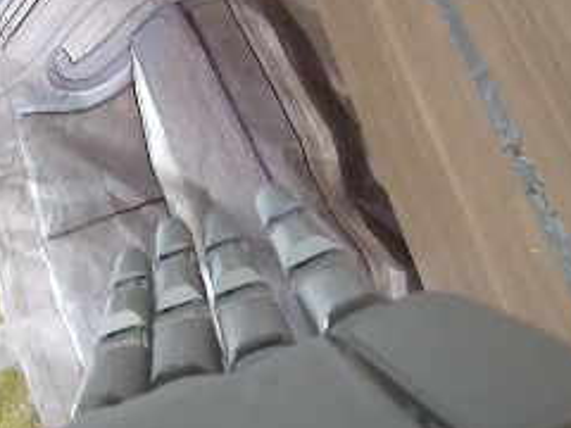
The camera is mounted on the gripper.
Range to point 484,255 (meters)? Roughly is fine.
0.42 meters.

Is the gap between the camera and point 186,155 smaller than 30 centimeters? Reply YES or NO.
NO.

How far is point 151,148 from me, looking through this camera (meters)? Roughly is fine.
0.64 meters.

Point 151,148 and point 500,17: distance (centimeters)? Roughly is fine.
42 centimeters.

